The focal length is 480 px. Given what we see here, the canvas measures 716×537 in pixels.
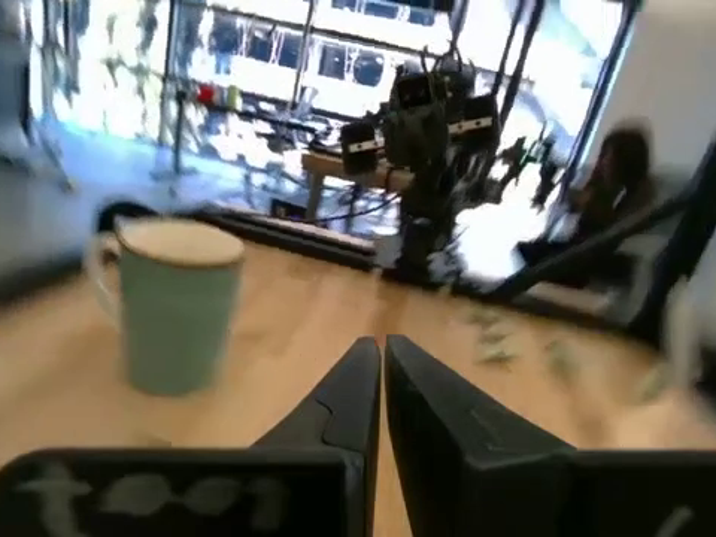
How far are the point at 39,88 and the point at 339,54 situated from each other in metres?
2.599

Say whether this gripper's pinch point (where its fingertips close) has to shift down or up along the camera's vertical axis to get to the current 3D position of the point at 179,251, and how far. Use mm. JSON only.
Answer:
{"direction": "up", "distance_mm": 33}

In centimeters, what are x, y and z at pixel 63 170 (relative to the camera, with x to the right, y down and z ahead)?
(-247.2, -81.9, 395.5)

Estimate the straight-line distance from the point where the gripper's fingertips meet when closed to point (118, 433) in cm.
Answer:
28.6

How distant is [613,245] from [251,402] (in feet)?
2.053

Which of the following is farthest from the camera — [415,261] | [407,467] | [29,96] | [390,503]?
[29,96]

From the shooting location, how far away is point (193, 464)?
0.111 feet

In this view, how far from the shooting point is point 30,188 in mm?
3537

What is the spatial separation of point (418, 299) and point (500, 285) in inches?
5.76

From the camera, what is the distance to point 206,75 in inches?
169.23

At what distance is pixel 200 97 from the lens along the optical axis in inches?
171.62

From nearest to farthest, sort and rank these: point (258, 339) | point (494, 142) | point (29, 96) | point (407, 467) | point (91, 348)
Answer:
point (407, 467) < point (91, 348) < point (258, 339) < point (494, 142) < point (29, 96)

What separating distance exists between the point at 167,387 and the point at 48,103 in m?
4.890

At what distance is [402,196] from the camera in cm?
70.7

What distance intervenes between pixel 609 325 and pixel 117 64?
190.24 inches

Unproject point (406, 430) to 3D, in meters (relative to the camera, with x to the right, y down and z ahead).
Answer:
(0.008, 0.028, 0.085)

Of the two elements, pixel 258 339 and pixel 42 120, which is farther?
pixel 42 120

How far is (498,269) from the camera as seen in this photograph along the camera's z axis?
82.6cm

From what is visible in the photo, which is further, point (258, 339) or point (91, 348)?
point (258, 339)

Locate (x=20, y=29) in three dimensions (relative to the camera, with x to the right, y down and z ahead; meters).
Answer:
(-2.664, -1.888, 3.705)

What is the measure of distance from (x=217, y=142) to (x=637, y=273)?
4.273 meters

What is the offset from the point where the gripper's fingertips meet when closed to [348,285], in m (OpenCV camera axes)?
(-0.021, 0.004, 0.583)

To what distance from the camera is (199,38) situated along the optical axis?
165.68 inches

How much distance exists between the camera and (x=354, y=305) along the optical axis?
0.629 metres

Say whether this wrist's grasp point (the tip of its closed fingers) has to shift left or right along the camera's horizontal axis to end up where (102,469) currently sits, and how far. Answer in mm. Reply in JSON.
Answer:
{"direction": "left", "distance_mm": 25}

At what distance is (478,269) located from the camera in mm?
812

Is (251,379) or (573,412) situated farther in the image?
(573,412)
